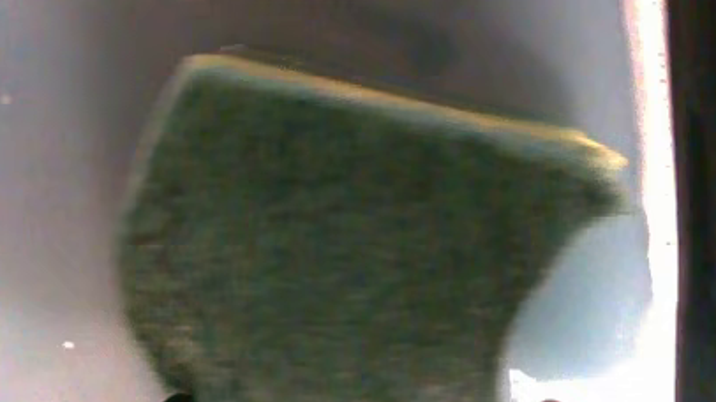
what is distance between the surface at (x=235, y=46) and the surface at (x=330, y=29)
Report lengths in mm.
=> The distance is about 17 mm.
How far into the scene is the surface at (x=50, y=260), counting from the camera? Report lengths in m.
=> It's 0.111 m away.
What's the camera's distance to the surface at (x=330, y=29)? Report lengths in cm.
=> The surface at (x=330, y=29) sits about 10.1 cm away.
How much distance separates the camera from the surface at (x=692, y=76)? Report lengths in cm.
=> 9.6 cm, roughly.
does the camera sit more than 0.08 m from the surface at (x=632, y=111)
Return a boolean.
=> True
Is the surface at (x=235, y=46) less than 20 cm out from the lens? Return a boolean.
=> True
